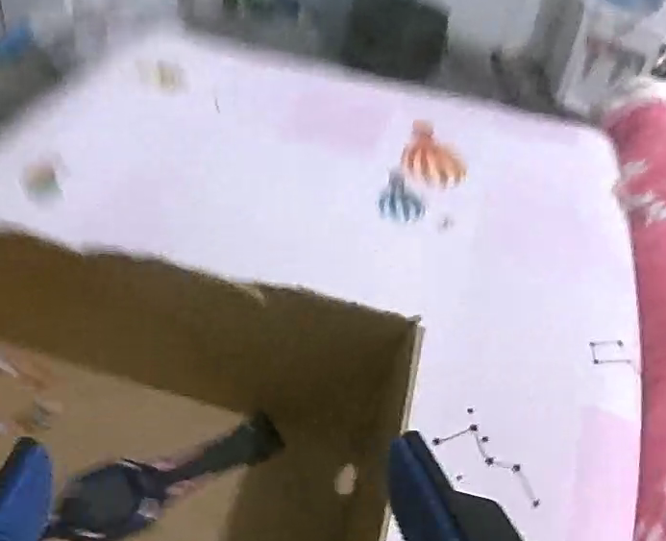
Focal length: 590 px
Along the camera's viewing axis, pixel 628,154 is 22.5 inches out.
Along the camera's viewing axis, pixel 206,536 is 10.7 inches out.
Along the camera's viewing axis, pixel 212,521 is 10.9 inches out.
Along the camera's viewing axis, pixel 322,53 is 66.5 inches out.
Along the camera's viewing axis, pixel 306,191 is 18.5 inches out.
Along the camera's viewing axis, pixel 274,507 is 11.4 inches out.
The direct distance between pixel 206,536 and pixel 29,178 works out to 12.9 inches.
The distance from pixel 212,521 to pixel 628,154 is 21.2 inches.
